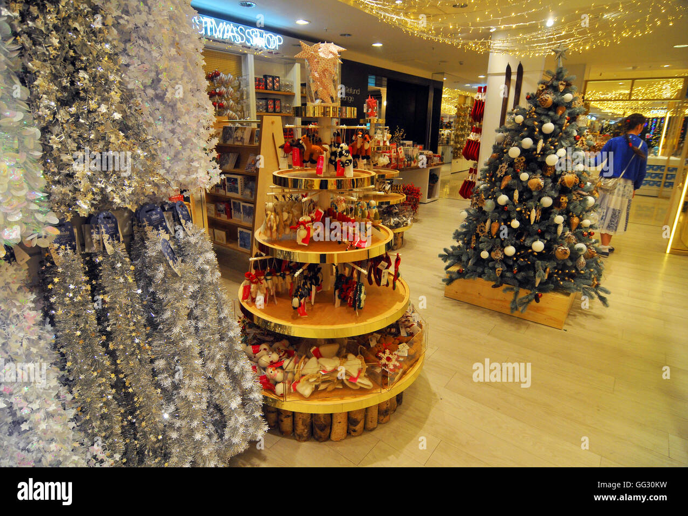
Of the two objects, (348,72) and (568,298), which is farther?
(348,72)

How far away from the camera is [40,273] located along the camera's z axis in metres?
1.34

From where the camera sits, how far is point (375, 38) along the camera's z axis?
648 cm

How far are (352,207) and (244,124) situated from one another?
3143 mm

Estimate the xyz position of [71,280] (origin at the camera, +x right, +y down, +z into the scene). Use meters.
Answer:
(-0.99, 0.08, 1.31)

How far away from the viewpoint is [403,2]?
3.97 meters

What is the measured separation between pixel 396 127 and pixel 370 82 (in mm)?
1982

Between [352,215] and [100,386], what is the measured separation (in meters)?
1.72

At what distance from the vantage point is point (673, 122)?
10.4 m

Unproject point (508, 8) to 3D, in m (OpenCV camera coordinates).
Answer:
(1.96, -2.97, 4.31)

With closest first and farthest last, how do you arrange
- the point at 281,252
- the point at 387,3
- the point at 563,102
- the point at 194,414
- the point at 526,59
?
1. the point at 194,414
2. the point at 281,252
3. the point at 563,102
4. the point at 387,3
5. the point at 526,59

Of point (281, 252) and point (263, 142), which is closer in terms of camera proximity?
point (281, 252)

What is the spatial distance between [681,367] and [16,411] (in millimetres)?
4250

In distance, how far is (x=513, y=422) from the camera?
233 centimetres

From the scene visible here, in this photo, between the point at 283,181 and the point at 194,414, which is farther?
the point at 283,181

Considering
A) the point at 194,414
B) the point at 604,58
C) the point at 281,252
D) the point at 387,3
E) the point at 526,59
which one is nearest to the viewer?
the point at 194,414

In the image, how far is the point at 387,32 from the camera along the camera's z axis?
5914mm

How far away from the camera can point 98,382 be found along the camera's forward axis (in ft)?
4.51

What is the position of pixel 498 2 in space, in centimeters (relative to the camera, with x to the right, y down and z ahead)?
(176, -290, 412)

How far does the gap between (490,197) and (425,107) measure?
8614 mm

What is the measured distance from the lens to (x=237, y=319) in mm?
2865
